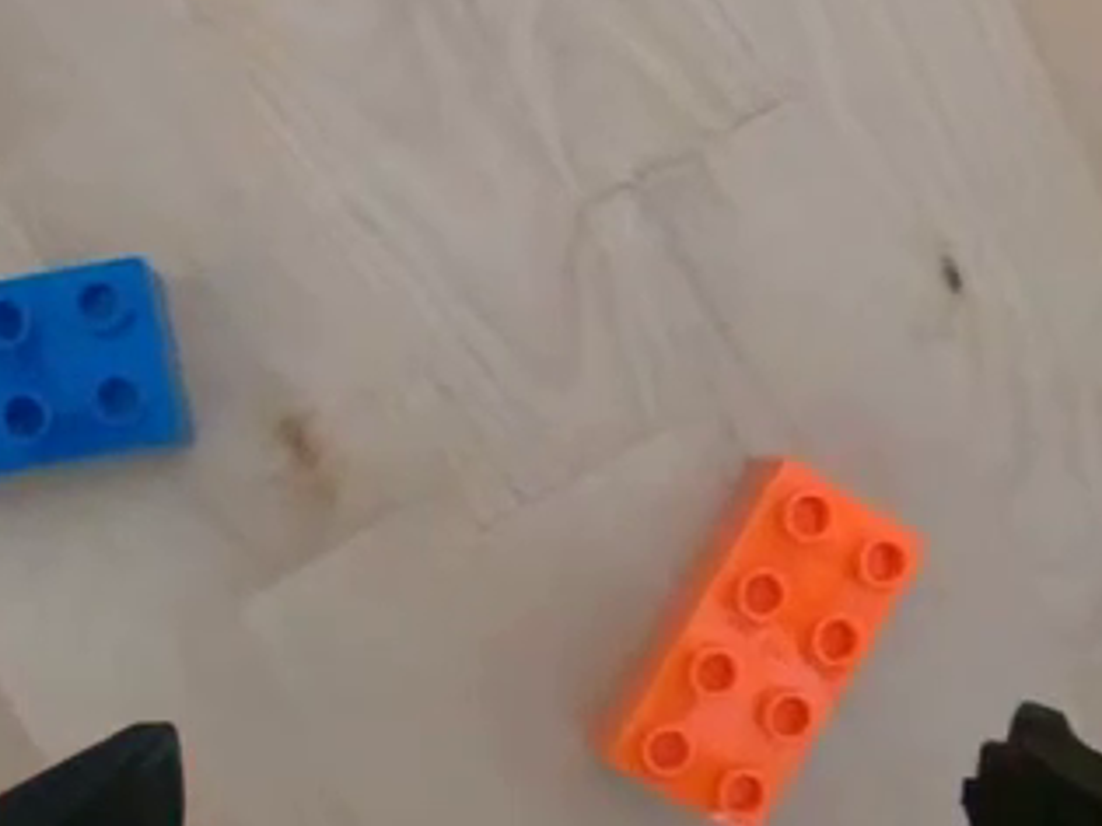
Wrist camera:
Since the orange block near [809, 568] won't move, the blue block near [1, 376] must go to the right in the image to meet it.
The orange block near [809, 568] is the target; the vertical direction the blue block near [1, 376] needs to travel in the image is down.
